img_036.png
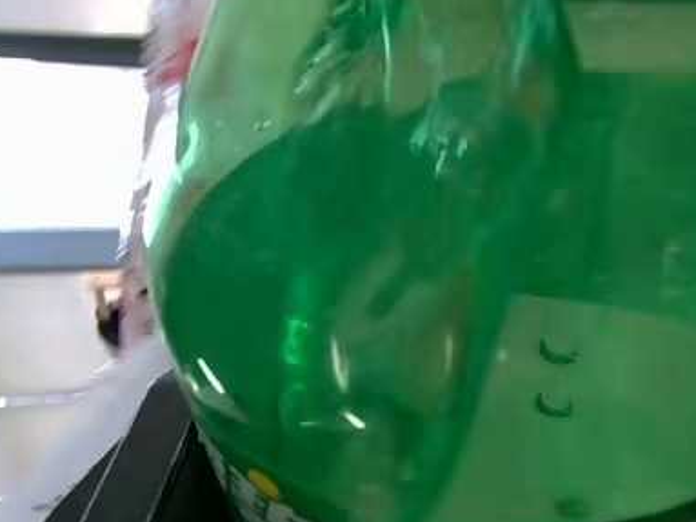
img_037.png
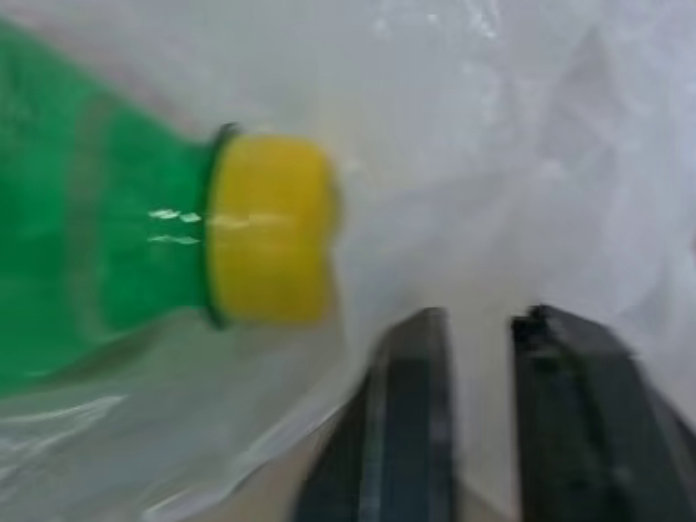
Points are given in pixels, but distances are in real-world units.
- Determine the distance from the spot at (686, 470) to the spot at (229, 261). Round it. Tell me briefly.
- Around 6 cm.
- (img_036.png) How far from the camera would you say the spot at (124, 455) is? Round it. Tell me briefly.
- Approximately 7 cm.
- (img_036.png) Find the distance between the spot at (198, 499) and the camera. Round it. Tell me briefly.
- 7 cm, roughly.
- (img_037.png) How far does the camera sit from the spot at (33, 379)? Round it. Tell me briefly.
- 11 cm from the camera.
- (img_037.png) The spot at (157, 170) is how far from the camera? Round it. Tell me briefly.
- It's roughly 10 cm from the lens.
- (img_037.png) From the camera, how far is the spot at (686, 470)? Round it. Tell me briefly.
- Somewhere near 6 cm.
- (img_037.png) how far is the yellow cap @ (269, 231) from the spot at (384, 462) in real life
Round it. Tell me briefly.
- ~4 cm
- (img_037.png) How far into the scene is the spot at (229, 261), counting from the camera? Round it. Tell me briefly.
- 10 cm or so.
